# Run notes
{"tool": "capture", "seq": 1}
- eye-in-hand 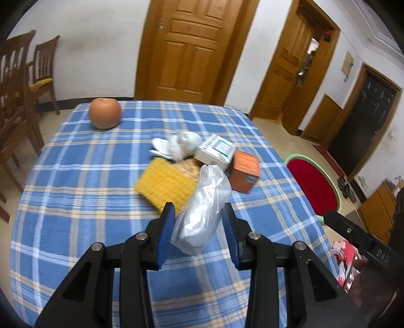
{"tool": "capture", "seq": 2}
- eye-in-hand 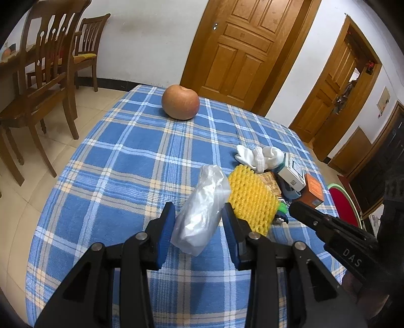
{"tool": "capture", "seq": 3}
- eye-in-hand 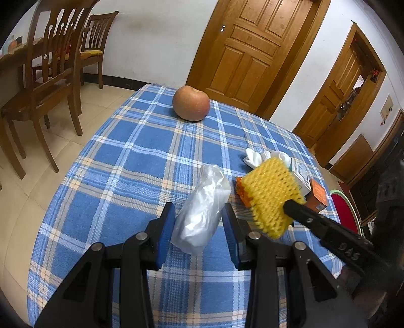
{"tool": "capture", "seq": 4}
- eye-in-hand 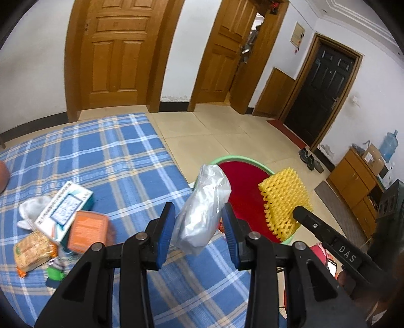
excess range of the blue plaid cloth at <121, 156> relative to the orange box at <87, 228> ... 13.9cm.
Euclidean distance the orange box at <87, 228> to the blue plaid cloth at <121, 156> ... 16.5cm.
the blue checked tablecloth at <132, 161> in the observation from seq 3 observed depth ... 19.2cm.
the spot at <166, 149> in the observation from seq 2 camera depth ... 23.0cm.
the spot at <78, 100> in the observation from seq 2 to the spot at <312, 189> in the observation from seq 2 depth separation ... 94.1cm.
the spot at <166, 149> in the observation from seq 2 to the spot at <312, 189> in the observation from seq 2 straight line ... 24.6cm.
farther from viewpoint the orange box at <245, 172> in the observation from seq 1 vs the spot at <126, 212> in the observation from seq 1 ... The orange box at <245, 172> in the observation from seq 1.
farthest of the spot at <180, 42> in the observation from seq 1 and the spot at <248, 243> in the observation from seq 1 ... The spot at <180, 42> in the observation from seq 1.
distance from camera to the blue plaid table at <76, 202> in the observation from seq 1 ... 15.9cm.
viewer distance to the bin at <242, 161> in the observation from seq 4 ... 38.2cm.
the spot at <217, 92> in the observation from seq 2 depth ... 165.5cm.
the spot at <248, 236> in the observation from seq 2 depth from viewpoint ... 7.7cm.
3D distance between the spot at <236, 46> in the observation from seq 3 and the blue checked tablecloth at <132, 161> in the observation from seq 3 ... 169.6cm.
